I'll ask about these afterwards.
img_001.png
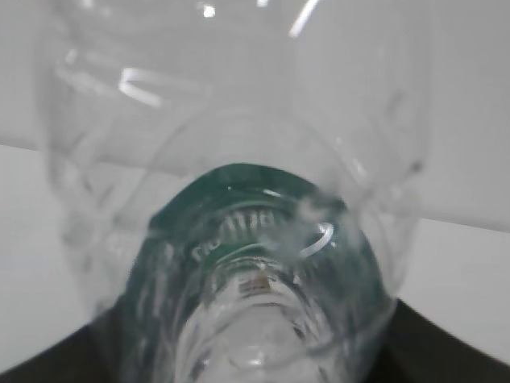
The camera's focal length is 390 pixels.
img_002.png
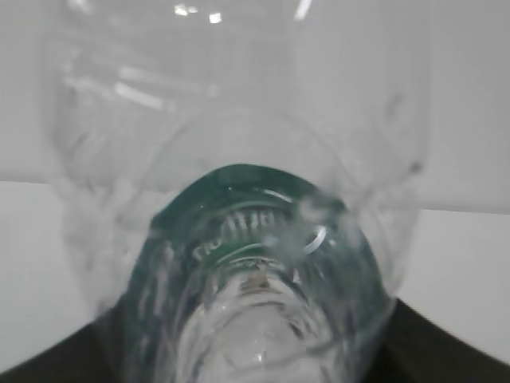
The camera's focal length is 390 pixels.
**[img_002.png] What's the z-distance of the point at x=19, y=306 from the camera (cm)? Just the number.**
39.2

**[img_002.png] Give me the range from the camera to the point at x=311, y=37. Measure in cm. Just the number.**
39.6

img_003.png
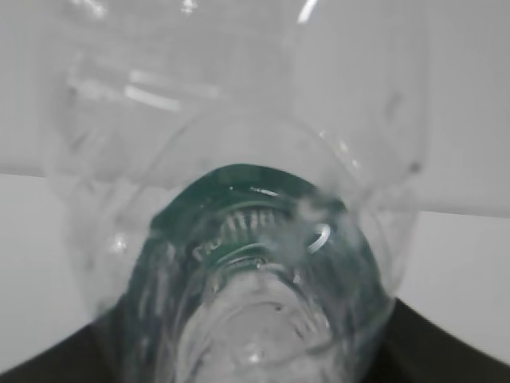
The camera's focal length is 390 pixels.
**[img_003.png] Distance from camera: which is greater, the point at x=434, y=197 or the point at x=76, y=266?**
point at x=434, y=197

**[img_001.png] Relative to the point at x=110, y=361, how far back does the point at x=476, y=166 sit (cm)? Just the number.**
43.1

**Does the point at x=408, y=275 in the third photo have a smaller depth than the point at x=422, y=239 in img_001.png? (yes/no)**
Yes

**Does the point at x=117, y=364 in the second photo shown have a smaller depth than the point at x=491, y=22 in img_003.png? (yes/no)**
Yes

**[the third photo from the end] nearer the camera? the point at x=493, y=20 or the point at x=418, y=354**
point at x=418, y=354

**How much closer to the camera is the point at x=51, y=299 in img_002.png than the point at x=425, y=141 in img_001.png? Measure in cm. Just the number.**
9.2

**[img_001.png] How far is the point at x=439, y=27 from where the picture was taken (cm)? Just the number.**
41.5

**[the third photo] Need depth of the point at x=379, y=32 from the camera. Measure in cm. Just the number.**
38.6

